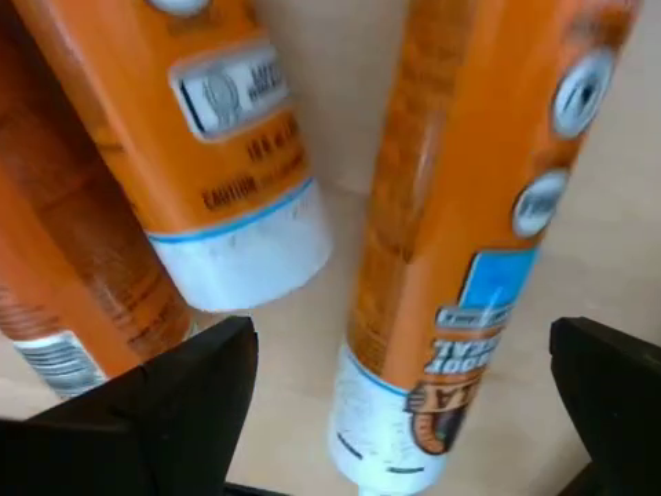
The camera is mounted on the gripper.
**Question:** If you measured straight from the surface at (x=457, y=99) to the surface at (x=138, y=389) with a ruler, what would you get? Report lengths in centimetres. Roughly is fine. Answer in JSON.
**Answer:** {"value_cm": 8}

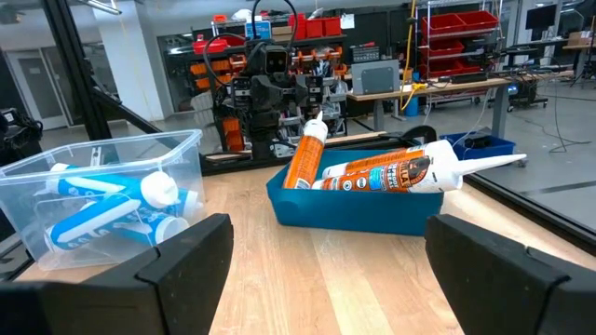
**Question:** If you measured straight from the surface at (x=59, y=270) to the surface at (x=506, y=293) with a ruler, what would you get? Report lengths in centimetres. Roughly is fine. Answer in JSON.
**Answer:** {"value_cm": 55}

